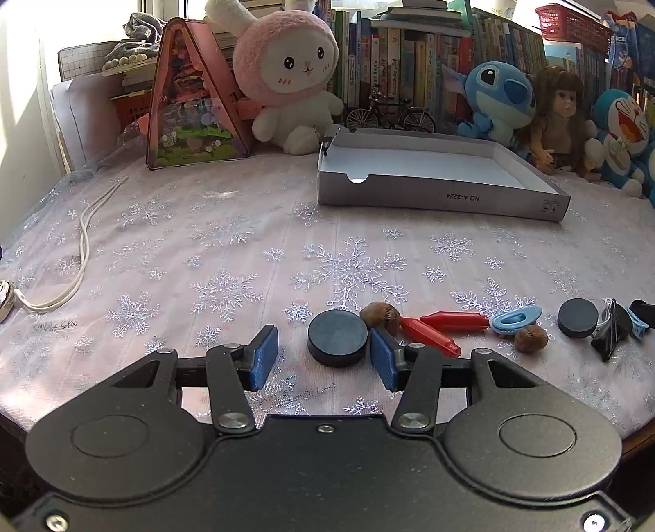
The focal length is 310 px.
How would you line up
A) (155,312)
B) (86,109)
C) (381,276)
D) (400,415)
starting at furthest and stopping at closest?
(86,109), (381,276), (155,312), (400,415)

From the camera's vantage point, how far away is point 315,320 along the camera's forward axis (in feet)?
0.561

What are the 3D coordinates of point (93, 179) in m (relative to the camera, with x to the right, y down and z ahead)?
(-0.410, -0.138, 0.412)

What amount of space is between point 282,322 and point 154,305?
0.310ft

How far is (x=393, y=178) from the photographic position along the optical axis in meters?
0.279

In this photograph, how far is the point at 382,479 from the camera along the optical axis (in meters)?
0.044

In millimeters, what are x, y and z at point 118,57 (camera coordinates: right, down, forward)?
(-423, -410, 413)

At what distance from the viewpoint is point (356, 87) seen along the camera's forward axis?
534mm

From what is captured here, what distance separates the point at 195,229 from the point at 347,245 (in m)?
0.144

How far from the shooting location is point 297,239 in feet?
0.842

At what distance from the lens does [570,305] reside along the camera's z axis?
16.8cm

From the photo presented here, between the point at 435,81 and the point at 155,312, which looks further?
the point at 435,81

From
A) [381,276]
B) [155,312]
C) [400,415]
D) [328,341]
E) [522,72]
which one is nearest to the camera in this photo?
[400,415]

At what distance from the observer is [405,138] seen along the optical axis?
18.28 inches

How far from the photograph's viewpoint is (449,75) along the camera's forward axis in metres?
0.482

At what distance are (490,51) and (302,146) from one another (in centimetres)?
49.6

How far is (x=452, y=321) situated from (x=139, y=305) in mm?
211

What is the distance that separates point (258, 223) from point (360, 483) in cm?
25.5

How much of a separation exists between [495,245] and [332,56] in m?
0.360

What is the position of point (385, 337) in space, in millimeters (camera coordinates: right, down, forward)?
(25, 34, 126)

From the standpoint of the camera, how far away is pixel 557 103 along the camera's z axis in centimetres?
39.6

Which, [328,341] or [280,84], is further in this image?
[280,84]

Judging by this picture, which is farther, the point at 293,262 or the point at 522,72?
the point at 522,72
